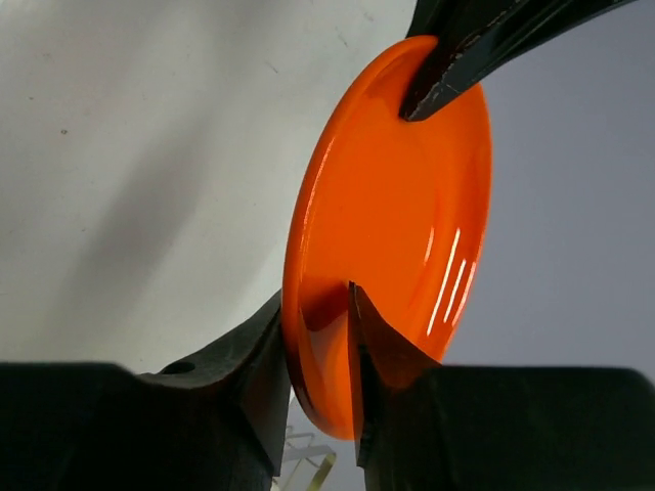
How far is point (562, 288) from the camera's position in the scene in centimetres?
45.6

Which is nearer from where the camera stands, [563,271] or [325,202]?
[325,202]

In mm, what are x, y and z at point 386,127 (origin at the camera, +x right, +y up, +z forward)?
(19, 43, 148)

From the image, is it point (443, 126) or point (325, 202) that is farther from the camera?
point (443, 126)

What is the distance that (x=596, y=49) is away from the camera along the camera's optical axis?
20.91 inches

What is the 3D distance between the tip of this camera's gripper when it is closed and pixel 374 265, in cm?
3.1

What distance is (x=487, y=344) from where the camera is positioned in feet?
1.551

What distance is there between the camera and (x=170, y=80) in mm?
267

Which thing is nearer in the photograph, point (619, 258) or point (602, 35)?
point (619, 258)

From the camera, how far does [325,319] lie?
14.2 cm

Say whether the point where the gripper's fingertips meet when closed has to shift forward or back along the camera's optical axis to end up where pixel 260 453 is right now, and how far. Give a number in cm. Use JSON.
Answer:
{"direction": "back", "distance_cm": 6.4}

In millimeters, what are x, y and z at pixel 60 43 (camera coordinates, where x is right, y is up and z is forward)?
(-150, 109, 216)

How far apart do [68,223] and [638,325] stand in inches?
20.43

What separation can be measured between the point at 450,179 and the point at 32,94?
0.748ft

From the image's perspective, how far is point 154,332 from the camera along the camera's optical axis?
0.340 metres

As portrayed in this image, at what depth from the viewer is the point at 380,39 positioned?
15.90 inches

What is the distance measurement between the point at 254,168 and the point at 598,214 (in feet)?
1.296

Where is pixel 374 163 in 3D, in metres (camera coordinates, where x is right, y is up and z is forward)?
(0.014, 0.030, 0.151)

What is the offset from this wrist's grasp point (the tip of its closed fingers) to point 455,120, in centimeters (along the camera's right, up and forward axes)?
(5.9, 7.3, 2.8)

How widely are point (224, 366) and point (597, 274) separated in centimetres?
48.4

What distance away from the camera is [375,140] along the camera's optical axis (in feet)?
0.479

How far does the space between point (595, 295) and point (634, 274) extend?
0.044 m

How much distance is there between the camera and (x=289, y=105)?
352mm

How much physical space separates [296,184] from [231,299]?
5.08 inches

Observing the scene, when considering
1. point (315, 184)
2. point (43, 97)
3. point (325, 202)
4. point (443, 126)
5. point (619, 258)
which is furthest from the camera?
point (619, 258)

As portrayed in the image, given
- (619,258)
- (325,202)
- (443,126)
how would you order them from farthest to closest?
(619,258) > (443,126) > (325,202)

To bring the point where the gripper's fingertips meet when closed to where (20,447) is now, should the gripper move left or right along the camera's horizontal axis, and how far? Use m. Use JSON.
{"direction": "left", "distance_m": 0.018}
